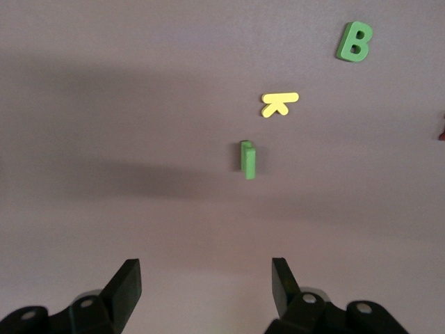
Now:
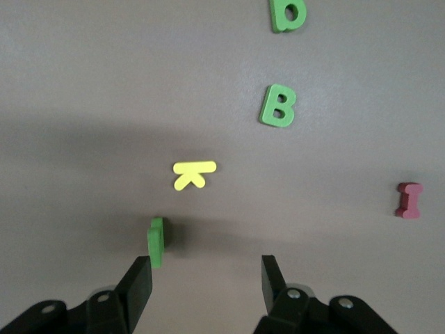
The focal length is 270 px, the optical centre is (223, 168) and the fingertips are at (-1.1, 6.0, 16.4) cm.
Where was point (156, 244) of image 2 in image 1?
[252, 160]
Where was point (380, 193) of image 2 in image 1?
[429, 120]
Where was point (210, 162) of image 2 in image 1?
[293, 93]
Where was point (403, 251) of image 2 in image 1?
[440, 169]
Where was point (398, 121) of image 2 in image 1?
out of view
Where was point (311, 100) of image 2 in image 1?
[384, 36]
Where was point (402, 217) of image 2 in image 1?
[444, 140]
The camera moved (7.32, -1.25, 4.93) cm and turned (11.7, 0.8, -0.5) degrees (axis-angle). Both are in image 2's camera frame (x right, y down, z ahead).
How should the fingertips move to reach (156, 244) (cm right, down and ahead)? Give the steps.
In image 1: (252, 160)
Lens distortion: small
With the camera's turn undone = (252, 160) rotated by (-11.7, -0.8, 0.5) degrees = (248, 216)
Disparity in x = 248 - 156 = 92 px
Pixels from centre = 248 - 223 = 25 px
Depth = (focal length * move right - pixels from centre * move ahead) / disparity = (270 * 7.32 - 25 * 4.93) / 92 = (1976.4 - 123.25) / 92 = 1853.15 / 92 = 20.1 cm
Right of the camera = (x - centre x) * depth / focal length = (156 - 223) * 20.1 / 270 = -5.0 cm
Down from the camera = (y - centre y) * depth / focal length = (244 - 168) * 20.1 / 270 = 5.7 cm
Offset = (right, down, depth) - fingertips = (-5.0, 5.7, 20.1) - (-1.1, 6.0, 16.4) = (-3.9, -0.3, 3.7) cm
Between the fingers? no
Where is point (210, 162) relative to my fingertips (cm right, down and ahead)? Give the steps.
In image 1: (293, 93)
Lens distortion: small
With the camera's turn undone = (293, 93) rotated by (-11.7, -0.8, 0.5) degrees = (287, 151)
Disparity in x = 287 - 210 = 77 px
Pixels from centre = 287 - 223 = 64 px
Depth = (focal length * move right - pixels from centre * move ahead) / disparity = (270 * 7.32 - 64 * 4.93) / 77 = (1976.4 - 315.52) / 77 = 1660.88 / 77 = 21.6 cm
Right of the camera = (x - centre x) * depth / focal length = (210 - 223) * 21.6 / 270 = -1.0 cm
Down from the camera = (y - centre y) * depth / focal length = (162 - 168) * 21.6 / 270 = -0.5 cm
Offset = (right, down, depth) - fingertips = (-1.0, -0.5, 21.6) - (-1.1, 6.0, 16.4) = (0.1, -6.5, 5.2) cm
Between the fingers? no
